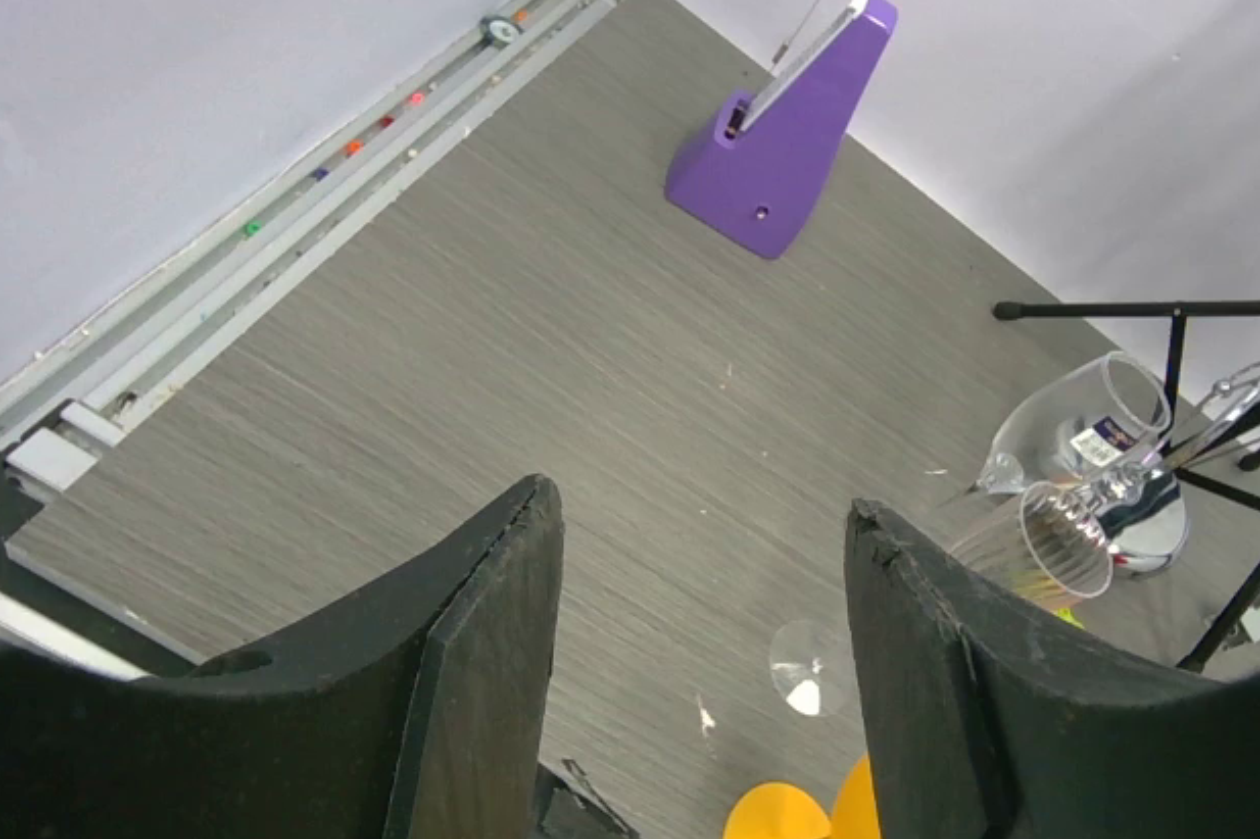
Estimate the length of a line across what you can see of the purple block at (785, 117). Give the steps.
Real size ~ 18.1 cm
Opposite edges: (715, 229), (845, 24)
Size in pixels = sqrt((845 - 715)**2 + (229 - 24)**2) = 243 px
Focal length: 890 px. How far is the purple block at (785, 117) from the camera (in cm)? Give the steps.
Depth = focal length * real size / size in pixels = 890 * 18.1 / 243 = 66.3 cm
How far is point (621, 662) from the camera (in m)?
0.476
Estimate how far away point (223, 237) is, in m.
0.529
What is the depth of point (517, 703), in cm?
11.0
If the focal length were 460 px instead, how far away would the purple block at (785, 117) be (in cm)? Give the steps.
Depth = focal length * real size / size in pixels = 460 * 18.1 / 243 = 34.3 cm
